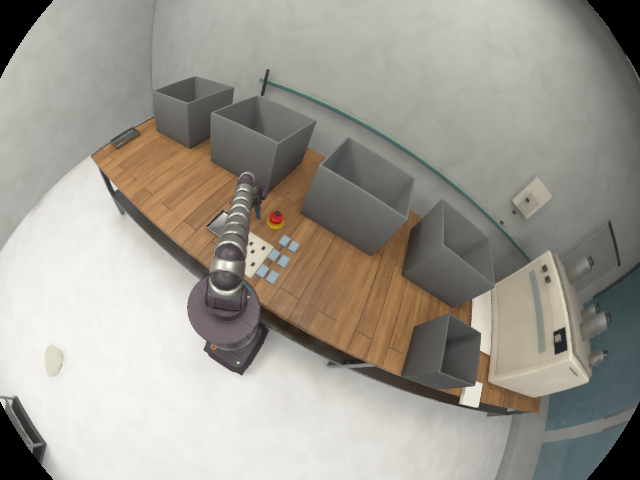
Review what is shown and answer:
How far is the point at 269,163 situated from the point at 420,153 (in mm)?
1548

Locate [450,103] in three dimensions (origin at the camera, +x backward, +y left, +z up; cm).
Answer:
(-144.9, -119.6, 125.1)

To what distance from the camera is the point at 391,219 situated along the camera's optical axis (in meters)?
1.252

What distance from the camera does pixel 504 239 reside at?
6.701ft

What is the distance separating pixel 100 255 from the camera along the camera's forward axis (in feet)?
5.159

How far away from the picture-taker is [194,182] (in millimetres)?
1412

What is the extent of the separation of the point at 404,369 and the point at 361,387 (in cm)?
101.7

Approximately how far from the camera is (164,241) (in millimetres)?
1636

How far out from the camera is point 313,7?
121.0 centimetres

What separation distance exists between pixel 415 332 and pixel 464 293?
20.57 inches

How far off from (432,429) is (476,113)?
3.534m

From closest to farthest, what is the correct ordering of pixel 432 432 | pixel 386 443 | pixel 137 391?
pixel 137 391 → pixel 386 443 → pixel 432 432

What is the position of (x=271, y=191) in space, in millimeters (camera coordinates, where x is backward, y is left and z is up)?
(-1600, 371, 371)

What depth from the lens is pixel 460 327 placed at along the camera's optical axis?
1.122 metres

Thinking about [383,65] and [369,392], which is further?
[369,392]

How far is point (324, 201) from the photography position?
1385 mm

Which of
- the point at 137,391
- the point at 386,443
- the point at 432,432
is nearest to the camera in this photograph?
the point at 137,391

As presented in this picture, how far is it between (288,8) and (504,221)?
3357mm

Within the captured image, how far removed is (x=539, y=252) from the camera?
1.825 meters

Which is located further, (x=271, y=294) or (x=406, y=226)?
(x=406, y=226)

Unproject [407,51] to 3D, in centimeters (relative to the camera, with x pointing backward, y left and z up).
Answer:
(-128.0, -77.2, 166.4)

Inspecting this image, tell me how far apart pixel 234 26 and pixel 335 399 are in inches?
168.40

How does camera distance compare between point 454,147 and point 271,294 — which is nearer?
point 271,294
